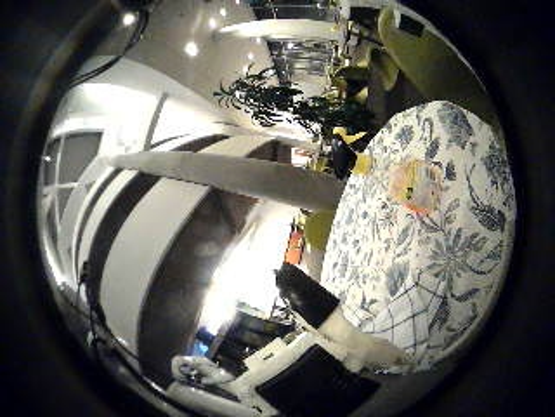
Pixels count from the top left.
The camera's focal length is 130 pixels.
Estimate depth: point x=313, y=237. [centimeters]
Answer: It's about 147.8 cm away.
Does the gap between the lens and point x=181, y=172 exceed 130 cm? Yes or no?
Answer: Yes.
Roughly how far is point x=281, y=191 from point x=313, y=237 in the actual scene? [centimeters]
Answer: Close to 71.7 cm.
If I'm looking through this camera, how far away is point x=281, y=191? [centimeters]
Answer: About 177.2 cm from the camera.
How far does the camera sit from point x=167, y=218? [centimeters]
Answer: Roughly 159.5 cm from the viewpoint.
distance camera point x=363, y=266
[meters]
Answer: The depth is 0.353 m.
